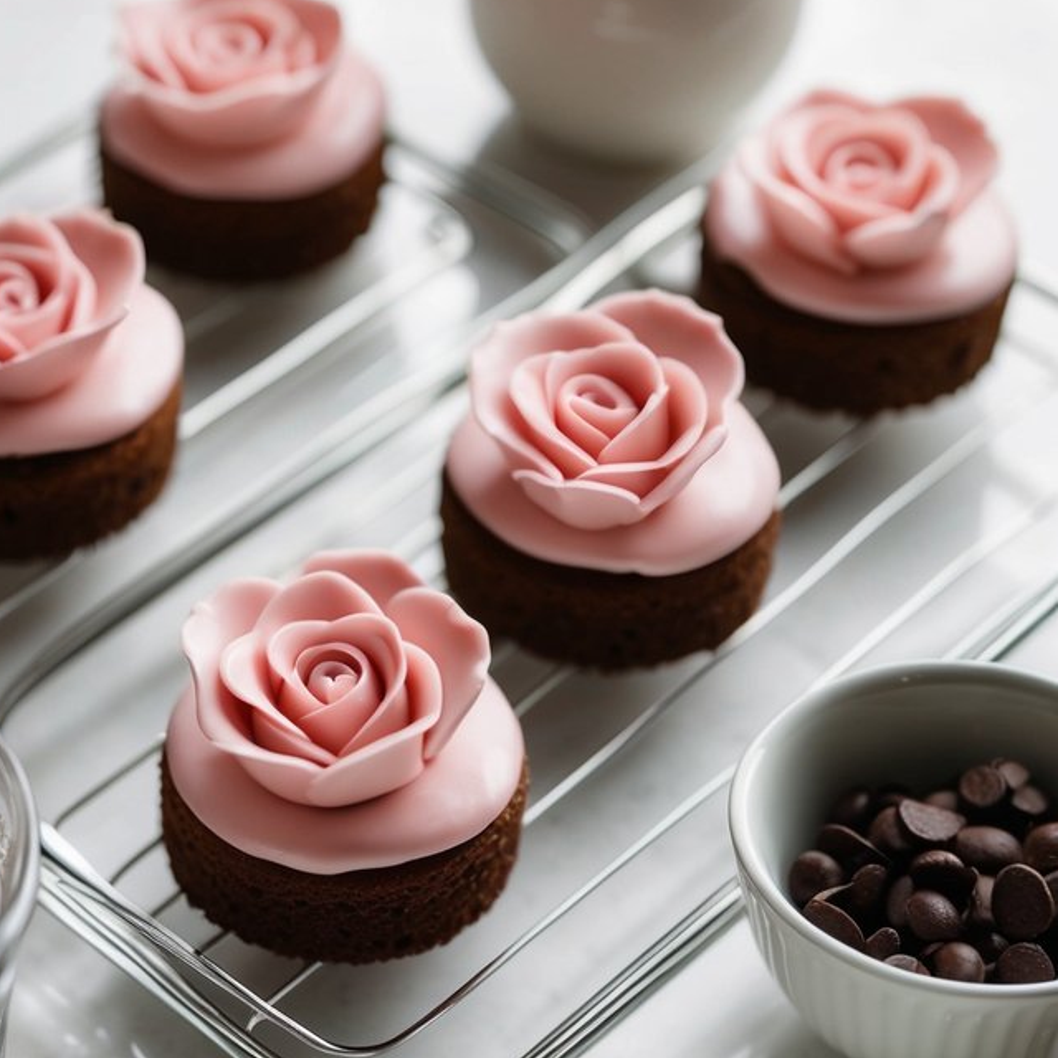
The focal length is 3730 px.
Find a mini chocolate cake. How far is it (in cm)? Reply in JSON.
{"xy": [339, 762], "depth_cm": 57.2}
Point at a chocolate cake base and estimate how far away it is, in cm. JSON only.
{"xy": [341, 896], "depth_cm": 58.3}
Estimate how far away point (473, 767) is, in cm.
58.8
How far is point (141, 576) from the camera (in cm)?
66.9
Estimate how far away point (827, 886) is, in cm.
58.5
